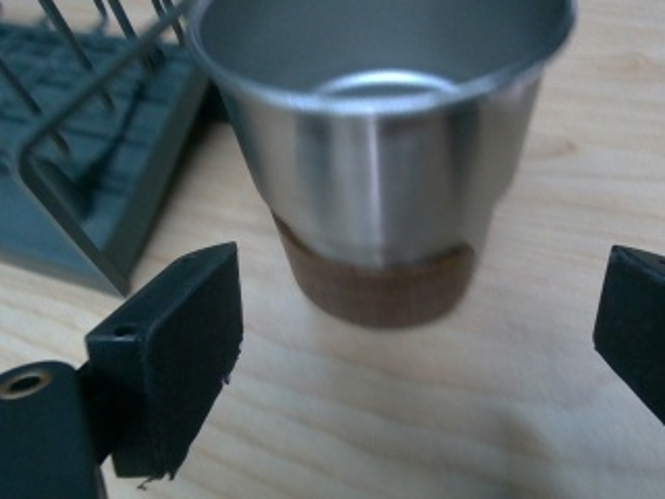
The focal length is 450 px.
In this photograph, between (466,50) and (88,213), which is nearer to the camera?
(466,50)

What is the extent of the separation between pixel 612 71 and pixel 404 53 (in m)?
0.13

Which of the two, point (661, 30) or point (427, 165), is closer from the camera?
point (427, 165)

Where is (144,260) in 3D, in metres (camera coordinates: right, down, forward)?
(-0.066, 0.004, 0.167)

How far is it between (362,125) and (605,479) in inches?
4.12

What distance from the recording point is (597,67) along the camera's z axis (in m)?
0.20

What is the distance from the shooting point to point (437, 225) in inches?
3.89

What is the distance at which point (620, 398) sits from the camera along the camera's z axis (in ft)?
0.38

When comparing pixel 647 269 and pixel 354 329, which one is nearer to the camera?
pixel 647 269

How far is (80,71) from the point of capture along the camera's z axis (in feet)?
0.57

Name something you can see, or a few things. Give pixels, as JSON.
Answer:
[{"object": "black wire rack", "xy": [46, 146]}]

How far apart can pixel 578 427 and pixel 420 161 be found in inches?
3.41

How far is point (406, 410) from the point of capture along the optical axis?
0.12m

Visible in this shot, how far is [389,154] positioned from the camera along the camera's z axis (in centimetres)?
7.8

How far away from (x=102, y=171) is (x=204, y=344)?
107 millimetres

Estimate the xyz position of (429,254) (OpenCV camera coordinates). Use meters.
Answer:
(0.024, 0.001, 0.109)

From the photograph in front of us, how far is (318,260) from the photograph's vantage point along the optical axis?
0.12 m

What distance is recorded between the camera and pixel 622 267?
78 millimetres
